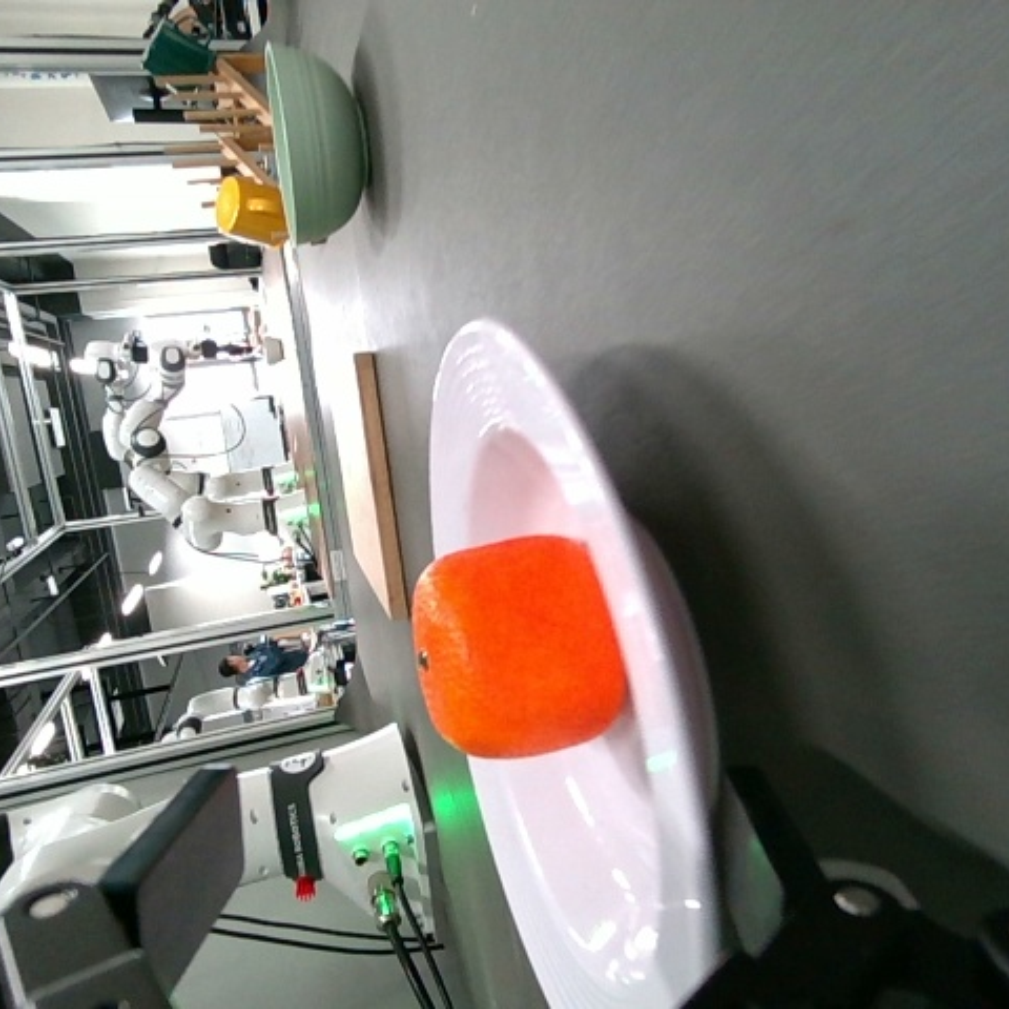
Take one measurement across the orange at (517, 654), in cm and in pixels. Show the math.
Actual size ≈ 5.9 cm
Edges: (490, 543), (542, 753)
Apparent size = √((542 − 490)² + (753 − 543)²) = 216 px
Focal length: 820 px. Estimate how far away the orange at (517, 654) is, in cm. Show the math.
Depth = focal length × actual size / apparent size = 820 × 5.9 / 216 = 22.4 cm
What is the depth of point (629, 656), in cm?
15.1
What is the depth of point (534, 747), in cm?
22.0
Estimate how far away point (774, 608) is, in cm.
16.9
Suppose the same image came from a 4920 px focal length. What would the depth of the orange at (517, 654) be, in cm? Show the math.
Depth = focal length × actual size / apparent size = 4920 × 5.9 / 216 = 134.4 cm
